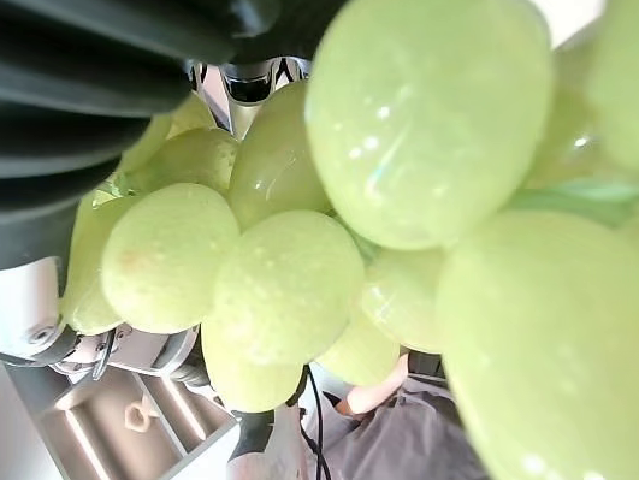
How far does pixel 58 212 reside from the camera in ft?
0.250

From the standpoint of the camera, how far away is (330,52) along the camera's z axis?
0.195 ft

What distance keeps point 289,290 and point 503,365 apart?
0.123 feet

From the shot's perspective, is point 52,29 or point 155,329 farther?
point 155,329

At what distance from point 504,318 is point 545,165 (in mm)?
25

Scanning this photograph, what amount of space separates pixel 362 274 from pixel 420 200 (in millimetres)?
30

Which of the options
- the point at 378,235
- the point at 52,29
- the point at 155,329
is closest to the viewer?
the point at 52,29

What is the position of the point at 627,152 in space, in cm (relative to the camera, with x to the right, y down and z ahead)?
(4.2, -1.2, 5.7)

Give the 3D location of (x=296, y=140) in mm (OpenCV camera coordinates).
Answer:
(-5, -22, 87)

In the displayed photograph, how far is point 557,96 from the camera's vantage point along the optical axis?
2.38 inches

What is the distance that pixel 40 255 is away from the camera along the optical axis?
0.288 ft

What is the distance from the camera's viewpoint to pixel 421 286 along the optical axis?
0.078m

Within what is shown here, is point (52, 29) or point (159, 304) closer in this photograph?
point (52, 29)

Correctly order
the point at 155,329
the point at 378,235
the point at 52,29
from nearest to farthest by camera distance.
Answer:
the point at 52,29, the point at 378,235, the point at 155,329

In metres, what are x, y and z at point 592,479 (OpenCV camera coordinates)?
(0.033, 0.029, 0.047)

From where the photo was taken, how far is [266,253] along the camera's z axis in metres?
0.077

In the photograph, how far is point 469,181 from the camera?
55 millimetres

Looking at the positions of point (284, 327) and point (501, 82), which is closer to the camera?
point (501, 82)

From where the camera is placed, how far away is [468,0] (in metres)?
0.053

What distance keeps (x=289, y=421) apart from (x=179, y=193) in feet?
1.162

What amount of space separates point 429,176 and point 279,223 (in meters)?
0.034

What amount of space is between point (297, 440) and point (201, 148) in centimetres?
34.7

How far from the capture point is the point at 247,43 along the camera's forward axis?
0.073 metres
